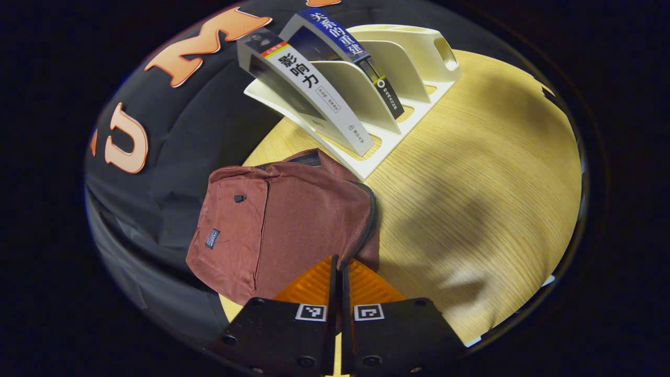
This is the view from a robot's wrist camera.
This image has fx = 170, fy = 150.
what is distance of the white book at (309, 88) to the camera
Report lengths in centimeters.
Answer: ~14.1 cm
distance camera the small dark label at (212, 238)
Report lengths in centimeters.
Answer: ~28.0 cm
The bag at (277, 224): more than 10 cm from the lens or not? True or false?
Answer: true
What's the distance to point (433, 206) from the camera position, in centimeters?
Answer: ~15.3 cm
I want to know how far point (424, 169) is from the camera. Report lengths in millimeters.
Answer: ~173 mm
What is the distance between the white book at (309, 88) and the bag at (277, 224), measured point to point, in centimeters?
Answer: ~20.3 cm
